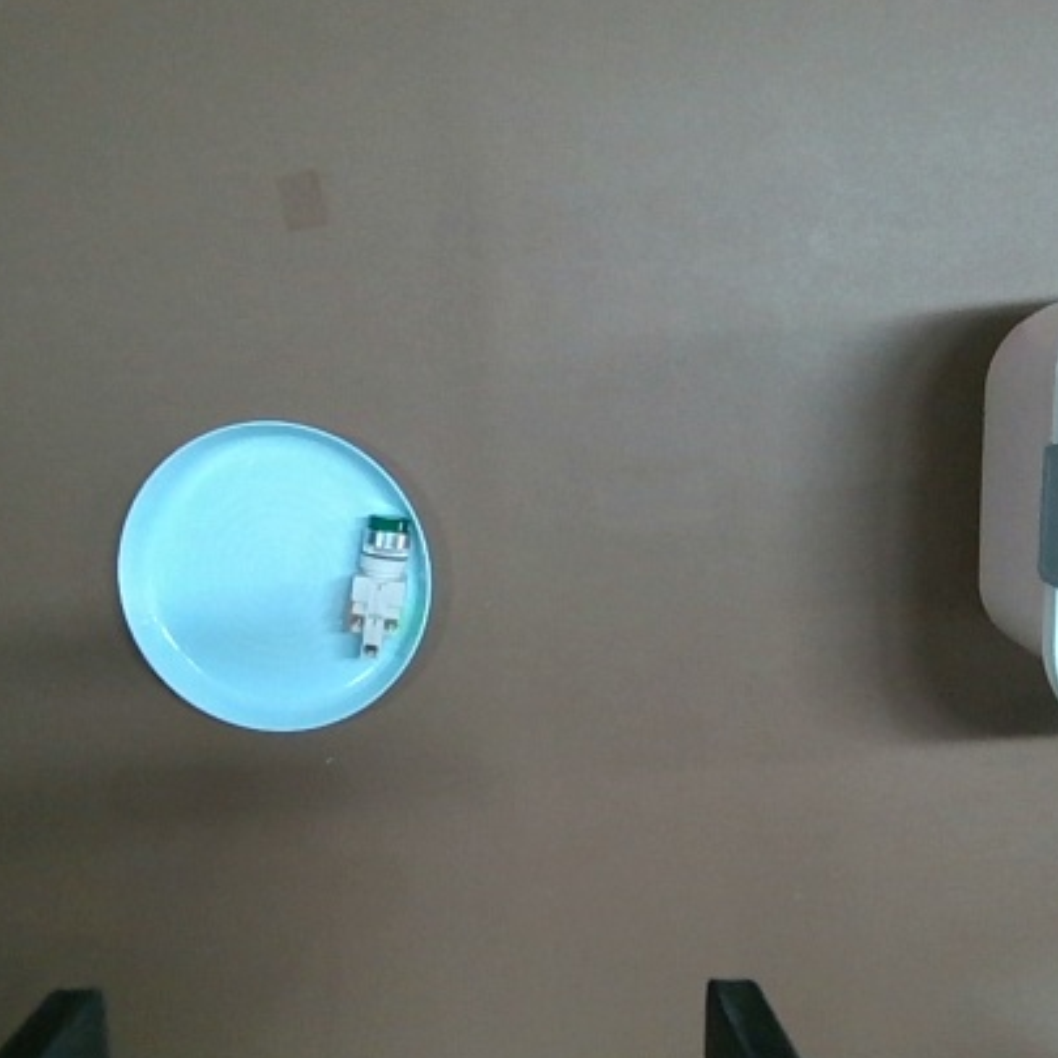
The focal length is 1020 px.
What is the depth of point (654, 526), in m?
0.599
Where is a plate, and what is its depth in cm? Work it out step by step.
Position in the image: (244, 529)
Edges: (118, 576), (429, 576)
Span in pixels = 429 - 118 = 311 px
True span ≈ 18.5 cm
Distance = focal length · true span / span in pixels = 1020 · 18.5 / 311 = 60.7 cm
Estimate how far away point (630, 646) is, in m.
0.616
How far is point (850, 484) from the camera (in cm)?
59.1
